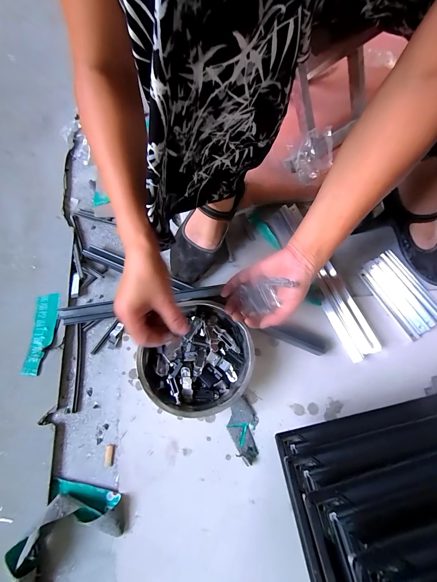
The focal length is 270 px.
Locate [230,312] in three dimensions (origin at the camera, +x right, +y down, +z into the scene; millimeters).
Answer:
(18, 33, 410)

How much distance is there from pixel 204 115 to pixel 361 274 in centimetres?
44.6

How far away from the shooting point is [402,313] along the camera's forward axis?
52.8 centimetres

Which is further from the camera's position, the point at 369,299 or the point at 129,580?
the point at 369,299

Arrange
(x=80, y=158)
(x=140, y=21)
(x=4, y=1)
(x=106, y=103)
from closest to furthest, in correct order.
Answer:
(x=140, y=21) → (x=106, y=103) → (x=80, y=158) → (x=4, y=1)

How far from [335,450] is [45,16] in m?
1.343

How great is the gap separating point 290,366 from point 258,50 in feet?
1.405

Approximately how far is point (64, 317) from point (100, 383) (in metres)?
0.136

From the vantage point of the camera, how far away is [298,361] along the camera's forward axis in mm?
476

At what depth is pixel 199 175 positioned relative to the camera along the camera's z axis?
0.367 meters

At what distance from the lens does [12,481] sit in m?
0.405

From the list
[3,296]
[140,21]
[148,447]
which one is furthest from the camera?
[3,296]

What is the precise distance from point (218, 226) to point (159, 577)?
0.546 meters

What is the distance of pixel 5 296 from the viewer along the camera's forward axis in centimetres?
50.3

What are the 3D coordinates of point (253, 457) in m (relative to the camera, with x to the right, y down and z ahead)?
(0.056, 0.264, 0.424)

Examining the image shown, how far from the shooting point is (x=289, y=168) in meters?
0.612

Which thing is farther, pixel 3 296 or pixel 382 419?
pixel 3 296

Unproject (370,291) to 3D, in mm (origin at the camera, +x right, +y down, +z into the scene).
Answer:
(306, 2, 538)

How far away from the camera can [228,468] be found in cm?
42.5

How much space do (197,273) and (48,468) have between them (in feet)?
1.277

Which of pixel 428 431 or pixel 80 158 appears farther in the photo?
pixel 80 158

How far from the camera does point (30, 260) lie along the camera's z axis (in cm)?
53.1

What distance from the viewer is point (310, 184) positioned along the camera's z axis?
0.599 m
